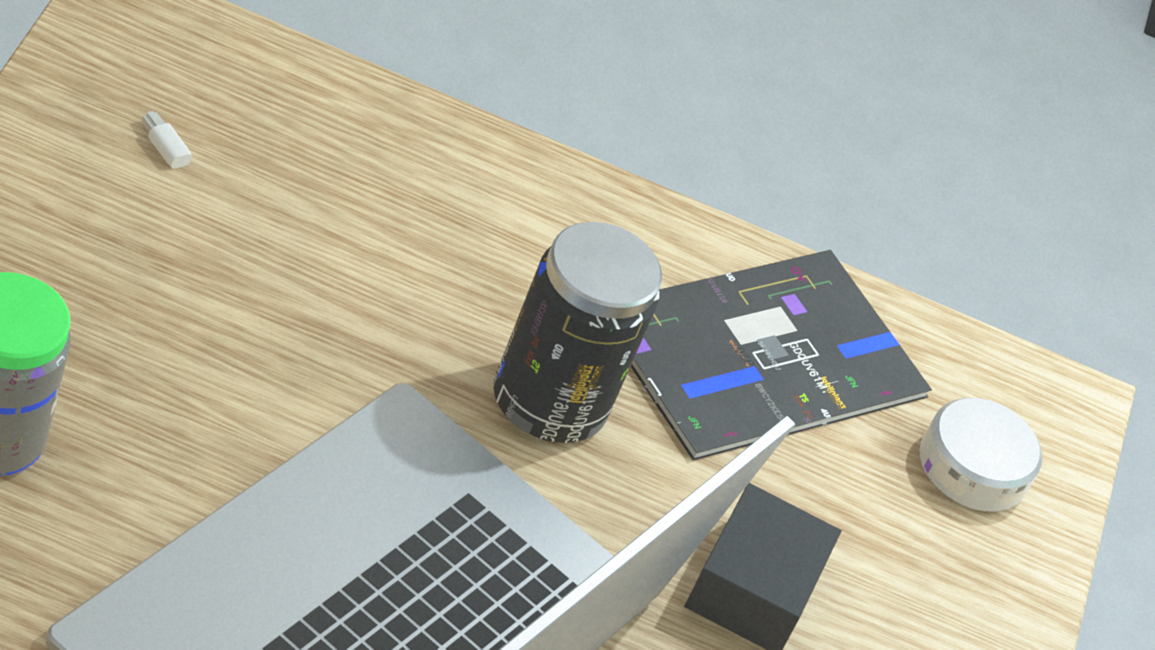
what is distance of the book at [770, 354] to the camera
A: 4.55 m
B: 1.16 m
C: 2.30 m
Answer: C
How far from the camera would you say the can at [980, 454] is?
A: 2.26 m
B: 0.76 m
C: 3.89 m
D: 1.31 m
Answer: A
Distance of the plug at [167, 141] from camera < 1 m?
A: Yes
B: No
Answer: B
